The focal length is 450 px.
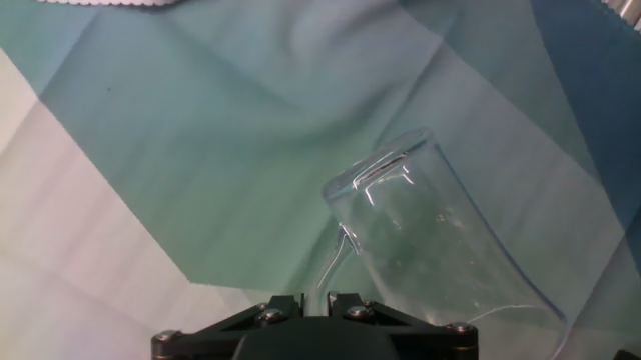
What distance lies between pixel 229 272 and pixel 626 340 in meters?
0.33

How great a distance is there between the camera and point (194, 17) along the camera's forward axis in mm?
348

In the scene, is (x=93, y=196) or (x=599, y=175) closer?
(x=93, y=196)

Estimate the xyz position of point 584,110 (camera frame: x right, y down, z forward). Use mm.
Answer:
(215, -54, 374)

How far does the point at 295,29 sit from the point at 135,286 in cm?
23.1

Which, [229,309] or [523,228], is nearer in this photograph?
[229,309]

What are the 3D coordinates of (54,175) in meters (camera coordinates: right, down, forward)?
(-0.199, 0.000, 0.337)

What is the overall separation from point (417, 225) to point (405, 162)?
5.0 centimetres

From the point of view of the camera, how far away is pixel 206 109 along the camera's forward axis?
1.139 ft

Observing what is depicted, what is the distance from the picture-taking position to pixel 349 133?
0.36 metres

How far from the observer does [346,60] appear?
14.06 inches

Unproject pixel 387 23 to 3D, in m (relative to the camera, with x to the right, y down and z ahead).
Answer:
(0.050, -0.121, 0.360)

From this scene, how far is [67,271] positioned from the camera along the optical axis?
33.7cm

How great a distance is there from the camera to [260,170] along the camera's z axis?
0.35 meters

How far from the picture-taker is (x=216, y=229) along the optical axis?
346 millimetres

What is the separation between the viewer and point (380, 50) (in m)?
0.36

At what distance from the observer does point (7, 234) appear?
33.4 cm

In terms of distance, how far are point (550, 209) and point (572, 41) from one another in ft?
0.46

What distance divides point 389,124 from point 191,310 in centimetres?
20.9

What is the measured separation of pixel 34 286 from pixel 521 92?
40.4cm

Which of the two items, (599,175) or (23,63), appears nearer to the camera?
(23,63)
